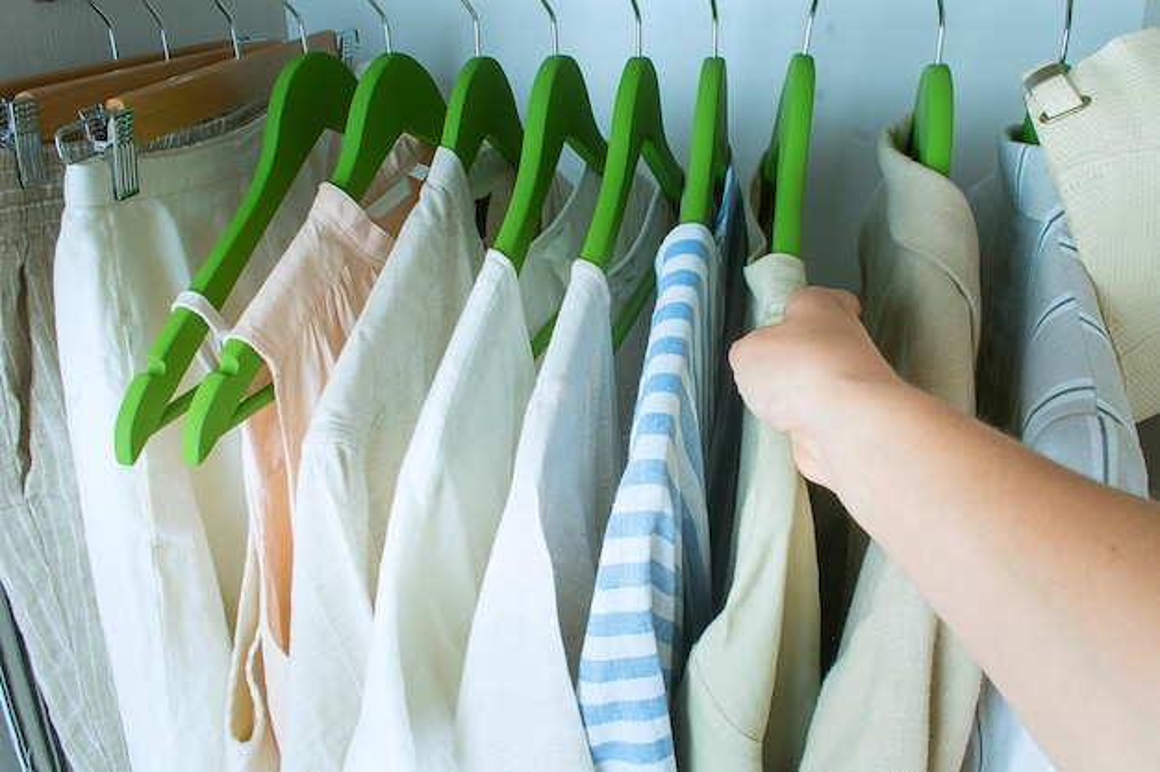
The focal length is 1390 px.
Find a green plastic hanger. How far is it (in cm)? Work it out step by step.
Pixel: (356, 169)
Opposite edges: (189, 461), (419, 65)
Size in pixels = √((419 - 189)² + (461 - 65)²) = 458 px
Real size ≈ 21.0 cm
Distance = focal length · real size / size in pixels = 1390 · 21.0 / 458 = 63.7 cm
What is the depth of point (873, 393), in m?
0.46
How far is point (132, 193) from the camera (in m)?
0.63
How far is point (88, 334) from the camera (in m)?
0.61
